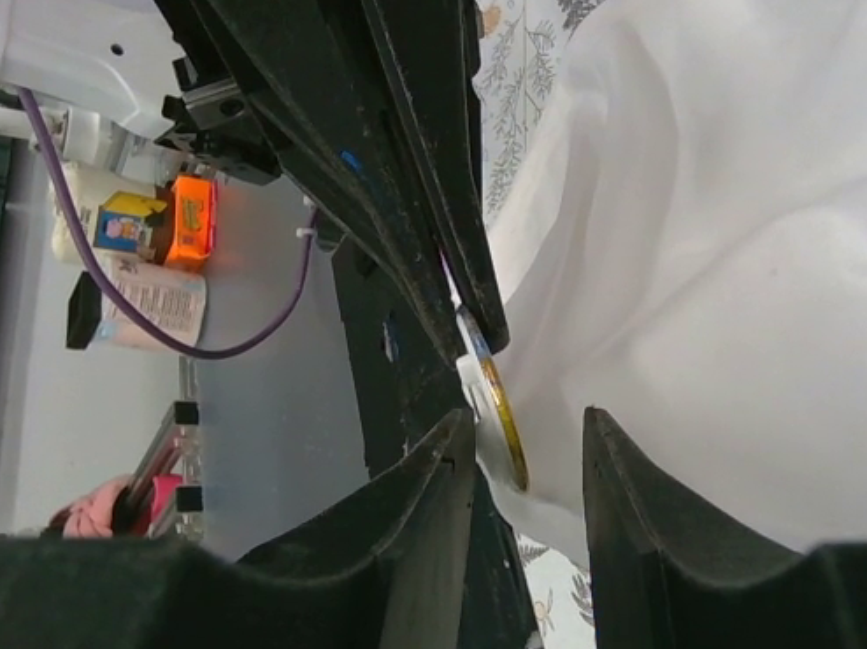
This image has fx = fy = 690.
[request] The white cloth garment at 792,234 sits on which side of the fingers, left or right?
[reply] I'd say right.
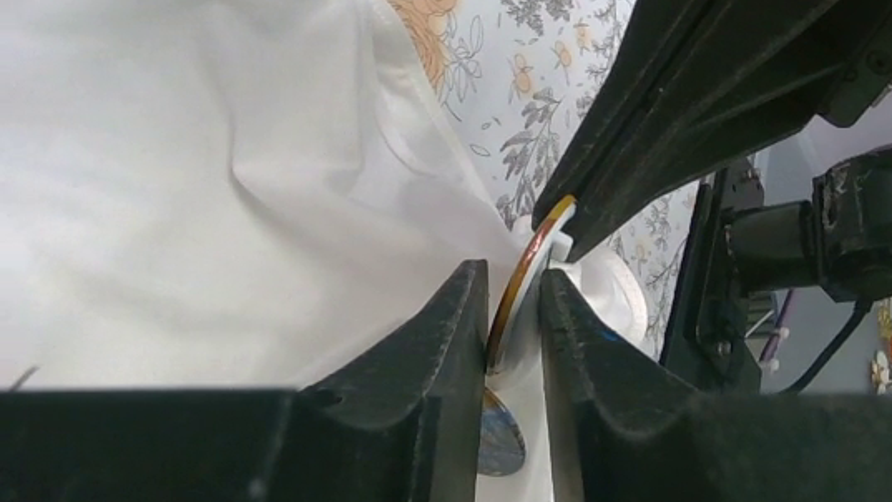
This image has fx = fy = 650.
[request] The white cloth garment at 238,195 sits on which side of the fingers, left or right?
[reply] I'd say left.
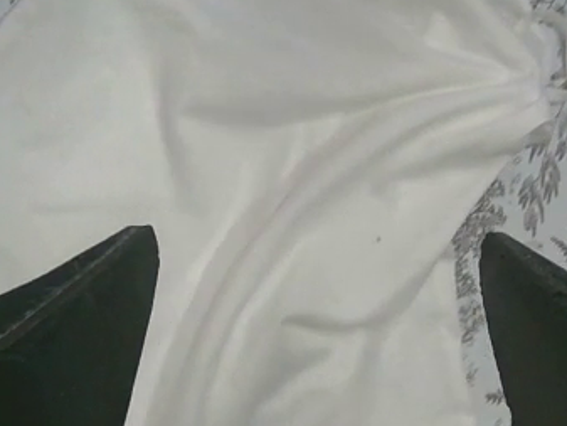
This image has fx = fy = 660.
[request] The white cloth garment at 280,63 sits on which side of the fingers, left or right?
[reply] I'd say left.
